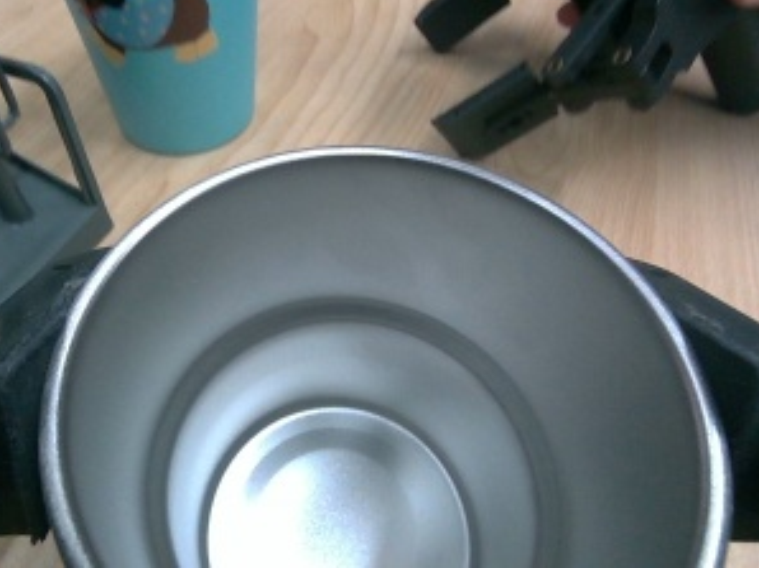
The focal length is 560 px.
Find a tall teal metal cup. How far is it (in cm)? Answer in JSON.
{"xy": [164, 8], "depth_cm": 17.6}
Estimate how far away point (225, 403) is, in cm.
9.5
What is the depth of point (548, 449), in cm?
8.2
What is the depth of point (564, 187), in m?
0.213
